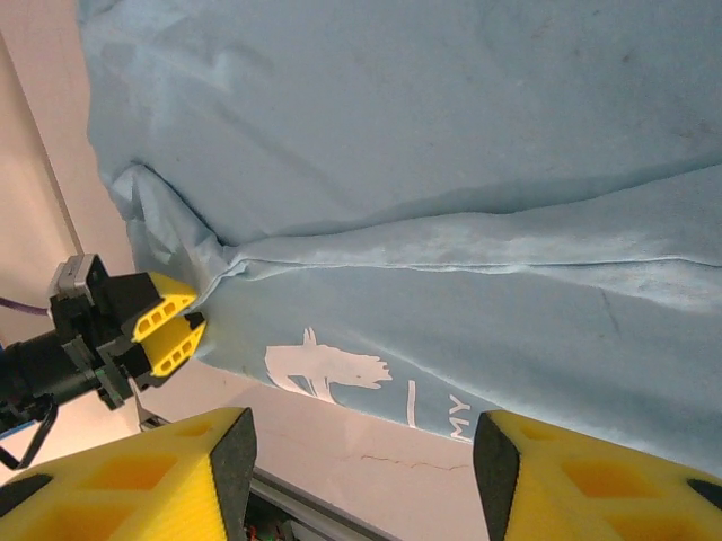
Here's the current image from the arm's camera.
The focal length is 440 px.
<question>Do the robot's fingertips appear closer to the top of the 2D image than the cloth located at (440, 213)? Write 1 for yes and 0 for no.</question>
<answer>0</answer>
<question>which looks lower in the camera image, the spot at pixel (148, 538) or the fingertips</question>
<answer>the spot at pixel (148, 538)</answer>
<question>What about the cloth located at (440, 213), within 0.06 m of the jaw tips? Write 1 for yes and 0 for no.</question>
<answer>0</answer>
